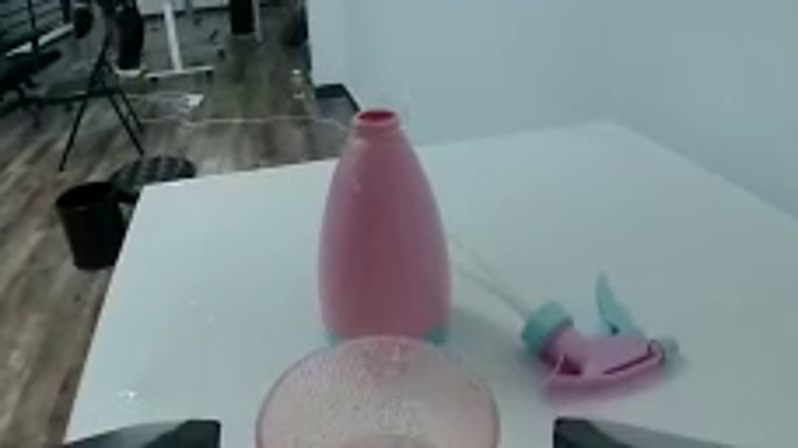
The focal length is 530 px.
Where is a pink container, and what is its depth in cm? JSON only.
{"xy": [379, 278], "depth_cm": 29.3}
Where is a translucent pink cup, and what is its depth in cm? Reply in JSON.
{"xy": [372, 439], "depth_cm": 19.7}
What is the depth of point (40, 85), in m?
3.65
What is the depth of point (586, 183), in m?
0.53
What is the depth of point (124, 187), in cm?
192.4
